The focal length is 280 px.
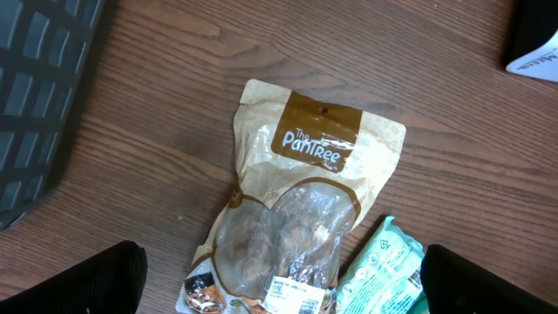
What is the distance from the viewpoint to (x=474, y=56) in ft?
0.946

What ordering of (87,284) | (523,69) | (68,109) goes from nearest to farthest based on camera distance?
(87,284)
(68,109)
(523,69)

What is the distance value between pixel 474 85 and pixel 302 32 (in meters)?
0.186

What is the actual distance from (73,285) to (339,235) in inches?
8.74

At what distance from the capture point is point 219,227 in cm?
25.0

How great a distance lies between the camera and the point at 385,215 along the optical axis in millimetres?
291

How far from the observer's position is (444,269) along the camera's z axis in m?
0.082

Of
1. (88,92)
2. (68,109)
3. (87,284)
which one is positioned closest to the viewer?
(87,284)

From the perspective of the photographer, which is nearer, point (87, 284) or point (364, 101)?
point (87, 284)

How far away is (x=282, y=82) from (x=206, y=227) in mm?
159

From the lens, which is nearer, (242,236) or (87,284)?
(87,284)

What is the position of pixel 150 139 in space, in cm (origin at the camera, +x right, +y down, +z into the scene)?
(-12.3, -1.8, 26.7)

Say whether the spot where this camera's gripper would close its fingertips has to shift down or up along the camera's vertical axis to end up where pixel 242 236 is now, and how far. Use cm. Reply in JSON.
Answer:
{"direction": "down", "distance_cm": 3.4}

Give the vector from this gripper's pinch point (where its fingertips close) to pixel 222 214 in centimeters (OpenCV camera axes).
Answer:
(-5.0, 1.6, 15.6)

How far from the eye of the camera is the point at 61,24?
0.597ft

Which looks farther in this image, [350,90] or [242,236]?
[350,90]

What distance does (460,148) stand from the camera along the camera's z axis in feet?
0.960

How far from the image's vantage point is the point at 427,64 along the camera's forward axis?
0.935 ft

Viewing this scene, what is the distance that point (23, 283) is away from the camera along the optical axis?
0.874 feet

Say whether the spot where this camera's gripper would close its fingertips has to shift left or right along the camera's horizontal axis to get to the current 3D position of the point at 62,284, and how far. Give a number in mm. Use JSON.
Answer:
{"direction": "left", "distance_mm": 49}

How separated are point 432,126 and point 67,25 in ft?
1.049

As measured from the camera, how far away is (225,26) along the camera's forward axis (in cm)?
26.7

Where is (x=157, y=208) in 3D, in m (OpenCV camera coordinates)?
(-0.118, 0.048, 0.272)

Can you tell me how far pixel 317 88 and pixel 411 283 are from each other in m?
0.210

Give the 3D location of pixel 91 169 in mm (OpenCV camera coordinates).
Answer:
(-177, 11, 265)

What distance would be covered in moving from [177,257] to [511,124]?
1.214ft

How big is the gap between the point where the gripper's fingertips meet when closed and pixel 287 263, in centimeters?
16.3
